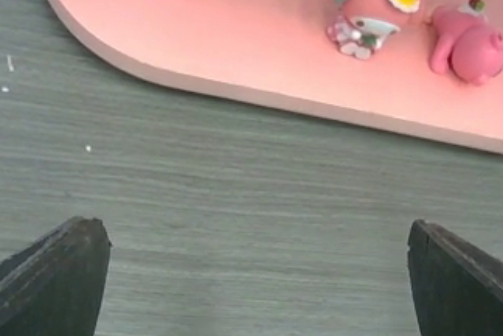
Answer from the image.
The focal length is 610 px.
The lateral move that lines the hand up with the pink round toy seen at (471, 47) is thirteen centimetres right.
